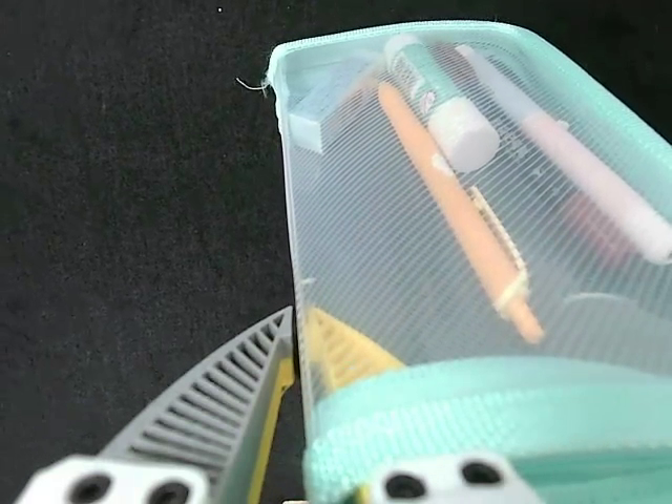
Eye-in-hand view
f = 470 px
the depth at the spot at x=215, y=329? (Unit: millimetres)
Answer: 266mm
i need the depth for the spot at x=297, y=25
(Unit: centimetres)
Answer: 24.4cm
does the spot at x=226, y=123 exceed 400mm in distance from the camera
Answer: no
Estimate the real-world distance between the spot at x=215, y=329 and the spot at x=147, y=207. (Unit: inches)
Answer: 3.0in
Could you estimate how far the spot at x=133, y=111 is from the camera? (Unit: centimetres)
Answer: 25.4cm
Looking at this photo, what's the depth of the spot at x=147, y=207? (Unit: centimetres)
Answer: 26.0cm
